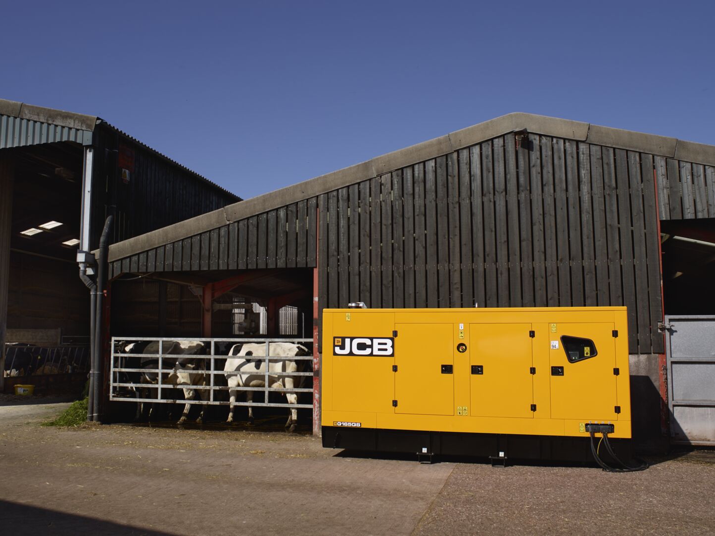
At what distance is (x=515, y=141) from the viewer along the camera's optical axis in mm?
12667

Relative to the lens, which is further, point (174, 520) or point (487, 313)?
point (487, 313)

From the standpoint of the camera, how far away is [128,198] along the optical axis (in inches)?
695

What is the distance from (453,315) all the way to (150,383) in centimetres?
812

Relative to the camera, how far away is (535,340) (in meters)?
10.2

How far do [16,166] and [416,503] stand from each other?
1901cm

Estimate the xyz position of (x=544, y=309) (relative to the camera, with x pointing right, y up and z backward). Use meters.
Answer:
(2.95, -0.66, -10.19)

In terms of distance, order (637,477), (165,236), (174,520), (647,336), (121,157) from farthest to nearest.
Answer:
(121,157)
(165,236)
(647,336)
(637,477)
(174,520)

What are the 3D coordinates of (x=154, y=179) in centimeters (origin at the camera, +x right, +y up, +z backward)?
(-628, 274, -1951)

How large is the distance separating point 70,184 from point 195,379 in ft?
34.7

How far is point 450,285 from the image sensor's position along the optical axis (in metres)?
12.5

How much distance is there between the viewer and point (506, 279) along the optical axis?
12282mm

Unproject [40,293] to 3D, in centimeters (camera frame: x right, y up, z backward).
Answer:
(-1477, -117, -2928)

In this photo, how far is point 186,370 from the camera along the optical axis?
47.8ft

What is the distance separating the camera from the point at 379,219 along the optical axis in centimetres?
1310

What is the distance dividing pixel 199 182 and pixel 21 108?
795cm

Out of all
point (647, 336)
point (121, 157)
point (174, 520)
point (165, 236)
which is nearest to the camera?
point (174, 520)

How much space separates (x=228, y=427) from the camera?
14.0 m

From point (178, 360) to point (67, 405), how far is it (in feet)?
18.3

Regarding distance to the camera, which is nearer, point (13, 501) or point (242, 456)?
point (13, 501)

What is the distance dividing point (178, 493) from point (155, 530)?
5.31ft

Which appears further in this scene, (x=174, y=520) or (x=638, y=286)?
(x=638, y=286)

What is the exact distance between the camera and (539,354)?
1016 cm
